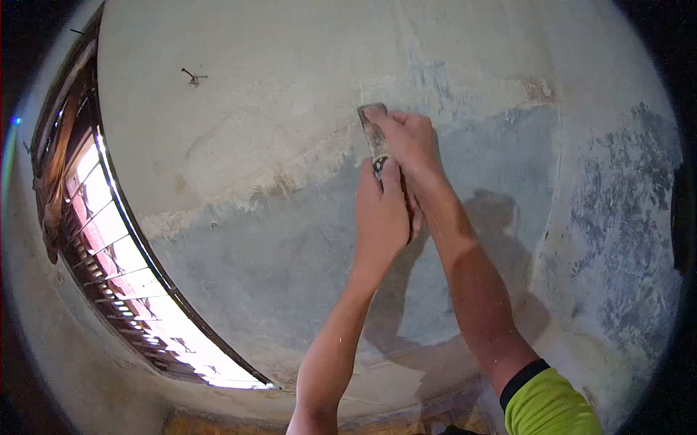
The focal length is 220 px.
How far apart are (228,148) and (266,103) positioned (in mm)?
88

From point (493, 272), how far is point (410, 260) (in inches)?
8.12

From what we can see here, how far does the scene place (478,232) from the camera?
43.3 cm

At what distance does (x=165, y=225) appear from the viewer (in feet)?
1.08

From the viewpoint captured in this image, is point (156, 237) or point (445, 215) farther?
point (156, 237)

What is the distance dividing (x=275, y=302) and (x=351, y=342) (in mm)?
267

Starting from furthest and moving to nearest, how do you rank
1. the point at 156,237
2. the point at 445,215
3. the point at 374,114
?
the point at 156,237
the point at 374,114
the point at 445,215

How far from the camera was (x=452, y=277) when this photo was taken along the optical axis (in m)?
0.27

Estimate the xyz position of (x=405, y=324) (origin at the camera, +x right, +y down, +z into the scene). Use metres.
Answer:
(0.153, 0.284, 0.536)

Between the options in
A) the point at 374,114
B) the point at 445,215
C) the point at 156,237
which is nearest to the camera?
the point at 445,215

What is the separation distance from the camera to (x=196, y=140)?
0.27m

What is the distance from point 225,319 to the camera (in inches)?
18.18

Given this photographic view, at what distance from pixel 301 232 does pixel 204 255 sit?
0.21 meters

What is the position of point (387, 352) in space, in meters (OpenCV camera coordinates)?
(0.121, 0.417, 0.598)

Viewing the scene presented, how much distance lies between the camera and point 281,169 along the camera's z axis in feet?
1.04

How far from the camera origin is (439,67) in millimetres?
264

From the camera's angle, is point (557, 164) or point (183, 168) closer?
point (183, 168)

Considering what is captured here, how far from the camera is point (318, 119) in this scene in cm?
29.2

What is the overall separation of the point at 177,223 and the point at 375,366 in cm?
73.0

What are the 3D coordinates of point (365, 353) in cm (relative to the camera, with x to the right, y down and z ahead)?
(5.1, 40.7, 58.7)

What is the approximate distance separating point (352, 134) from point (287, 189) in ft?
0.42

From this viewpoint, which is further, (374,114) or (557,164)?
(557,164)

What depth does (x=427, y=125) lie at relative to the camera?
0.26 meters
